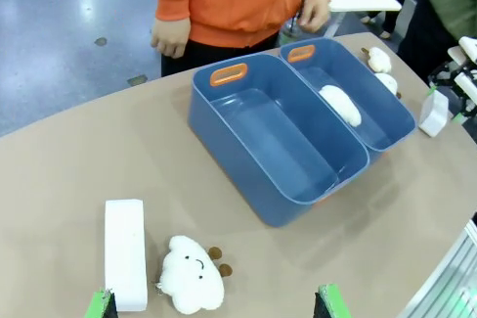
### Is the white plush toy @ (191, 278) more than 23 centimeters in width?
No.

